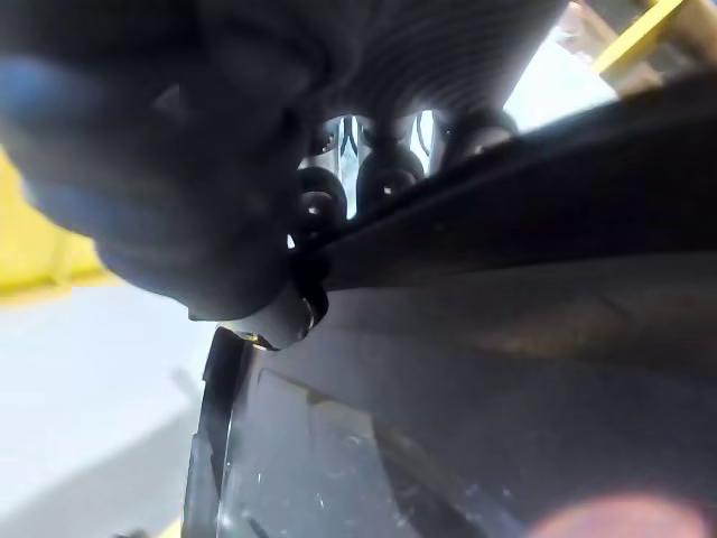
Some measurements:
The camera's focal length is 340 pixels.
From the camera, the housing at (505, 380) is more distant than the surface at (108, 214) by 3.0 centimeters.
The surface at (430, 107) appears at a camera distance of 8.1 centimeters.
The camera sees the surface at (641, 269) at a depth of 6.7 centimeters.
Along the camera's viewing axis, the surface at (652, 331) is 6.8 centimeters out.
From the viewpoint of this photo, the surface at (702, 408) is 6.2 centimeters away.
From the lens, the surface at (642, 501) is about 7.0 centimeters away.
